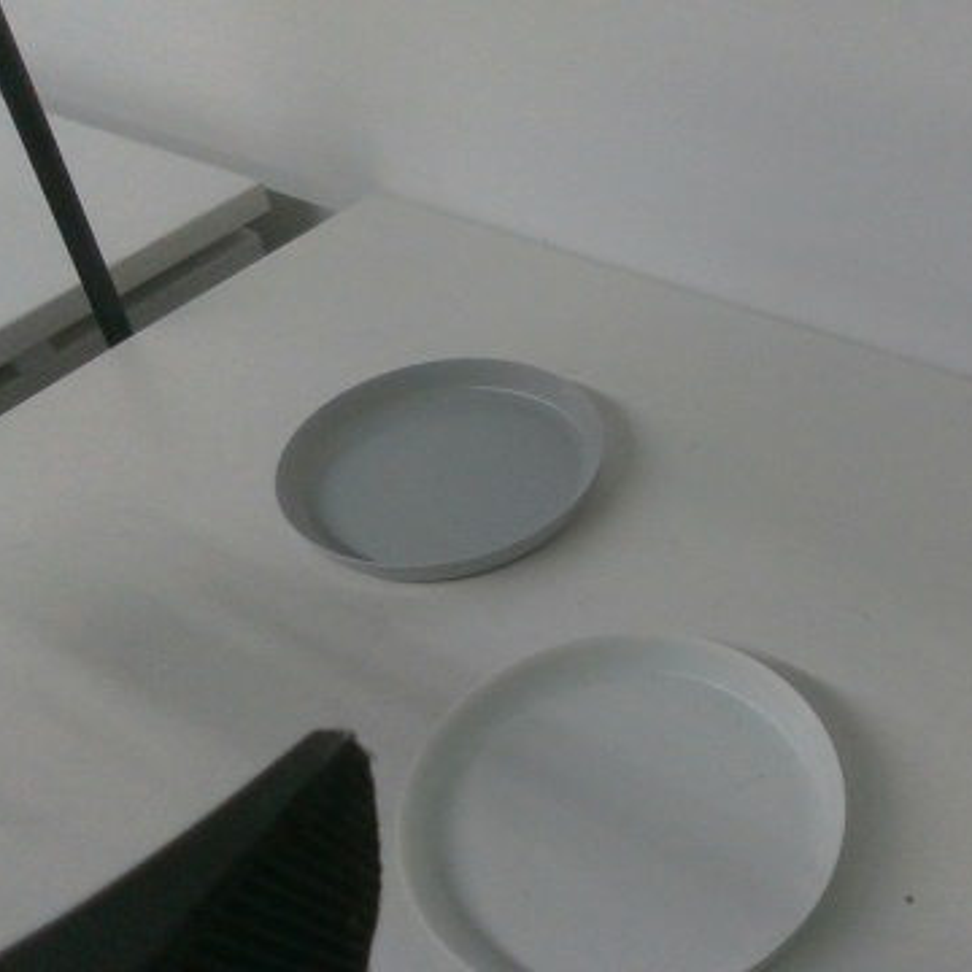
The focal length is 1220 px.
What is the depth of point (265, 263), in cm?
90.7
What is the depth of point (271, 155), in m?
1.018
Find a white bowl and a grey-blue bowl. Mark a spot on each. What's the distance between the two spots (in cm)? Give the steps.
White bowl: pixel (622, 800), depth ≈ 52.2 cm
Grey-blue bowl: pixel (444, 465), depth ≈ 70.8 cm
Gap across the image ≈ 18.2 cm
Depth gap = 70.8 - 52.2 = 18.6 cm
Total distance = sqrt(gap across the image^2 + depth gap^2) = sqrt(18.2^2 + 18.6^2) = 26.0 cm
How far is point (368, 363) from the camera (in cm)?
79.7
